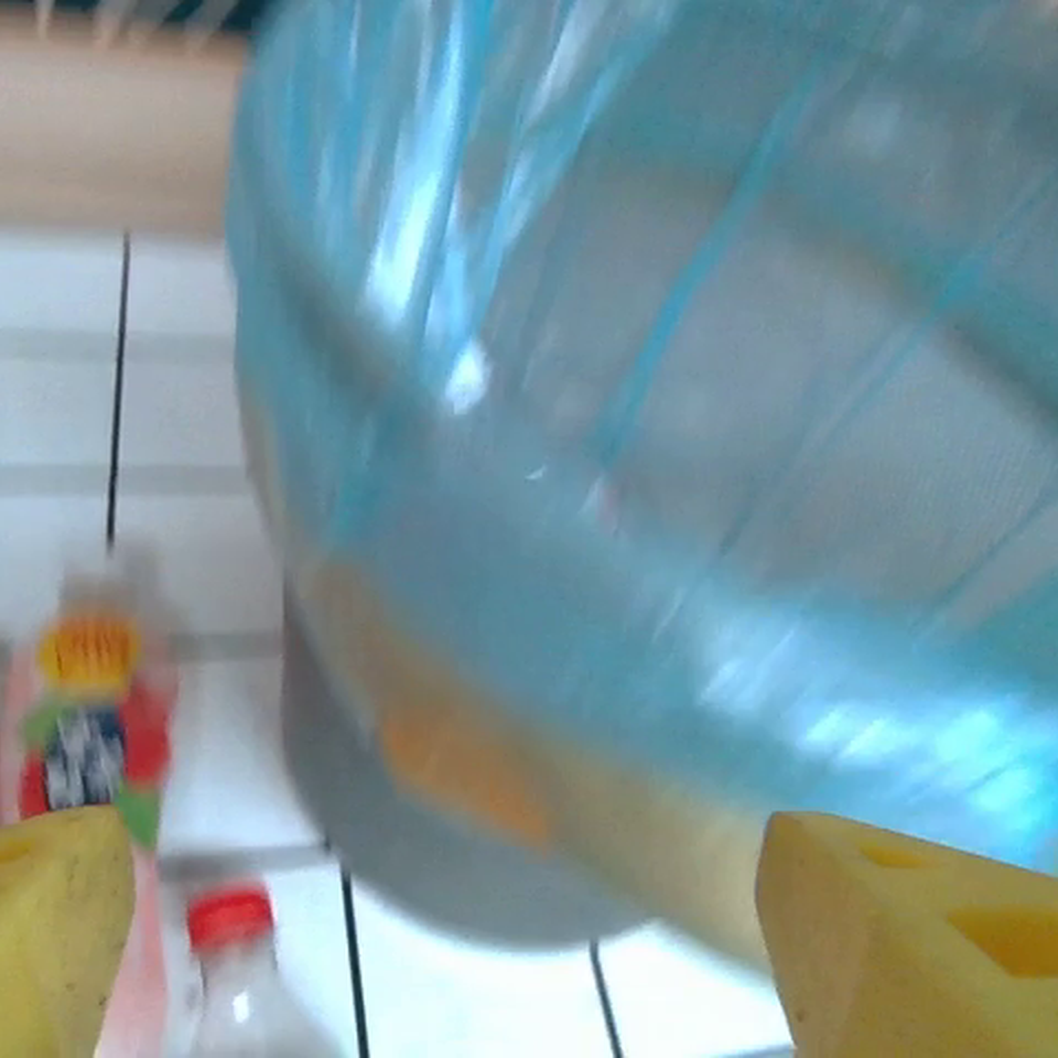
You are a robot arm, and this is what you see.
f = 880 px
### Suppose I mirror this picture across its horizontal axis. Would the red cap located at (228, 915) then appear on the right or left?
Left

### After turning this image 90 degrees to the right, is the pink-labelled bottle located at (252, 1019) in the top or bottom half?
Top

